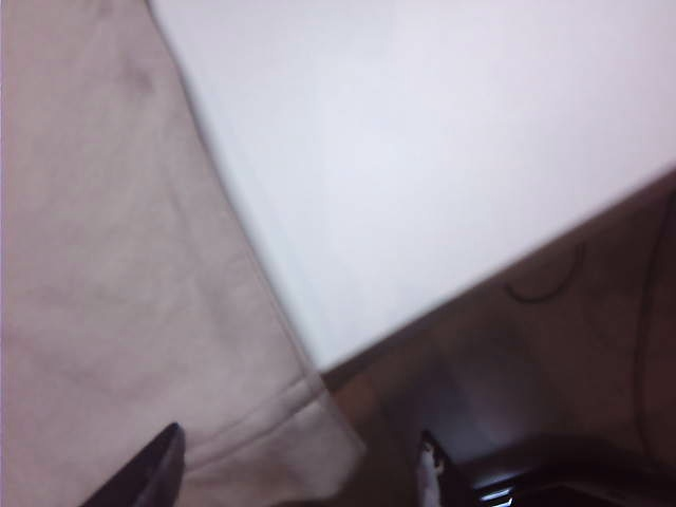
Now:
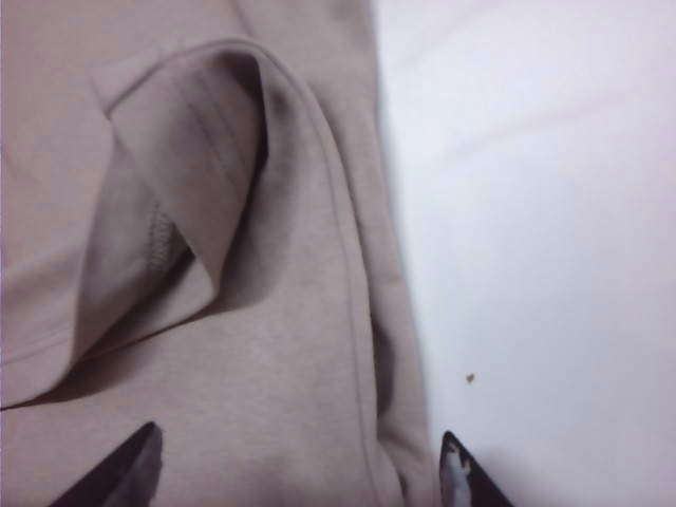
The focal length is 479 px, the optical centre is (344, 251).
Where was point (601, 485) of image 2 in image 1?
out of view
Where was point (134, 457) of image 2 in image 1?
on the gripper
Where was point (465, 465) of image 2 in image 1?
on the gripper
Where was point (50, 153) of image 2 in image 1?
out of view
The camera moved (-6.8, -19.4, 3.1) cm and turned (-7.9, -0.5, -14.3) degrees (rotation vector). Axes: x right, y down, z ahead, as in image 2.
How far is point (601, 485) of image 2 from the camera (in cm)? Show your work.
Same point in image 1: out of view, so can't triangulate
Depth ≈ 9.7 cm
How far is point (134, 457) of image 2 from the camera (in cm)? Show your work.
Same point in image 1: it moves with the camera, so can't triangulate
Depth ≈ 8.2 cm
